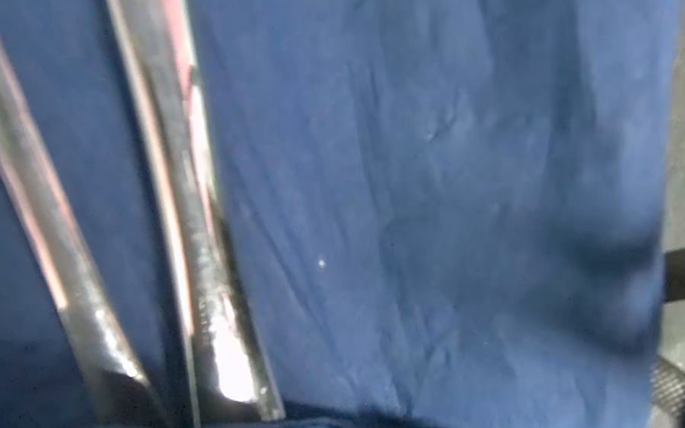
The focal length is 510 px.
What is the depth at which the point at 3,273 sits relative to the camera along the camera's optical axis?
0.07 metres

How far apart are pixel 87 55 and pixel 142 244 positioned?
0.02 metres

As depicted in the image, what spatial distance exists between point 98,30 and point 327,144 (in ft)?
0.10

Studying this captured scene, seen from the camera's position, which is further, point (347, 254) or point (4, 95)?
point (347, 254)

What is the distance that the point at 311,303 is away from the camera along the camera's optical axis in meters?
0.08

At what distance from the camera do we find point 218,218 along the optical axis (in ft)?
0.25

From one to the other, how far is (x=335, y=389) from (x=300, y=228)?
28 millimetres

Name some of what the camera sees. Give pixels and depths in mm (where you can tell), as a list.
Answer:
- paper napkin [438,133]
- utensils [216,291]: 76 mm

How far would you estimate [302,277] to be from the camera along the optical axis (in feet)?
0.27

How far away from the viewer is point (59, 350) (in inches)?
2.69

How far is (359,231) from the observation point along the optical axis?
0.281ft

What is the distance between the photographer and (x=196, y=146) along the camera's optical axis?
72 millimetres

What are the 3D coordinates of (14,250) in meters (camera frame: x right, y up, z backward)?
(-0.039, -0.004, -0.065)

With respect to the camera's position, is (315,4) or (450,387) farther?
(450,387)

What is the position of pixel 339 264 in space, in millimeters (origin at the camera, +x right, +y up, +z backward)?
(0, -8, -85)

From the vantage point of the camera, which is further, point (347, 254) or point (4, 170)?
point (347, 254)

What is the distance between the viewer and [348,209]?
0.08 meters
